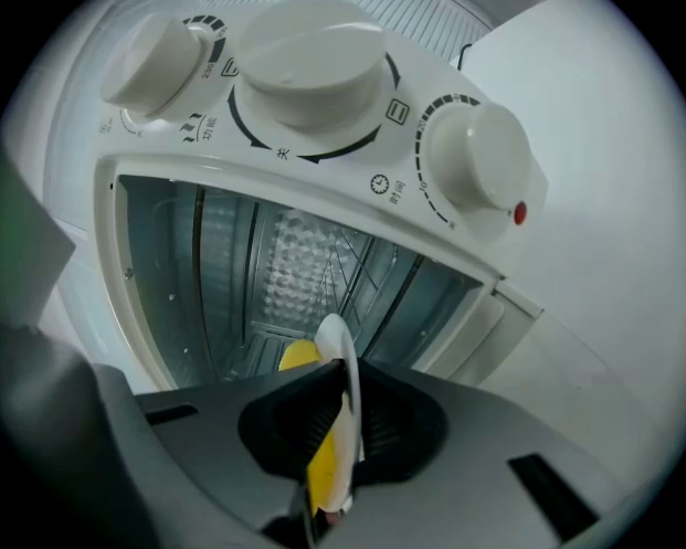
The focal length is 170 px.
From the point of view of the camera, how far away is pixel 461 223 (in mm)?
58

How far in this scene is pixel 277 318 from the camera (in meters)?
0.366

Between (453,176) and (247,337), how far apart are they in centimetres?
41.3

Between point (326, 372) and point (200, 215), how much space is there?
13.9 cm

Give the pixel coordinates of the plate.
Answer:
(338,347)

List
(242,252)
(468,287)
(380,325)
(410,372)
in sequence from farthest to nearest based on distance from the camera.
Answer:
(242,252) → (380,325) → (468,287) → (410,372)

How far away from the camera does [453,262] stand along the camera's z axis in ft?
0.240

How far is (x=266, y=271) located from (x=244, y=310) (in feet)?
0.298

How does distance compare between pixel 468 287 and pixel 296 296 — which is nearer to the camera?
pixel 468 287

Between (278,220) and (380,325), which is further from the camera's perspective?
(278,220)

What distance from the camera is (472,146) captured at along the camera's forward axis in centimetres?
3.2

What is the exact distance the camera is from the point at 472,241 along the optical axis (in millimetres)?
63

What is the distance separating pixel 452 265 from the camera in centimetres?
7.5

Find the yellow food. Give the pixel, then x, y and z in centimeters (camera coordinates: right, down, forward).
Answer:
(297,356), at (-4.3, 7.8, 14.7)

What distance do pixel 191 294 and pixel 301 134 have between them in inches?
6.26

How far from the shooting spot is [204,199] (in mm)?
96

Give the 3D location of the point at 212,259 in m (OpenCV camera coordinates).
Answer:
(-0.242, -0.029, 0.265)

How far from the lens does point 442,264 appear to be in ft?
0.249

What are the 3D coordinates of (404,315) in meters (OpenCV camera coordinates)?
(0.061, 0.040, 0.155)
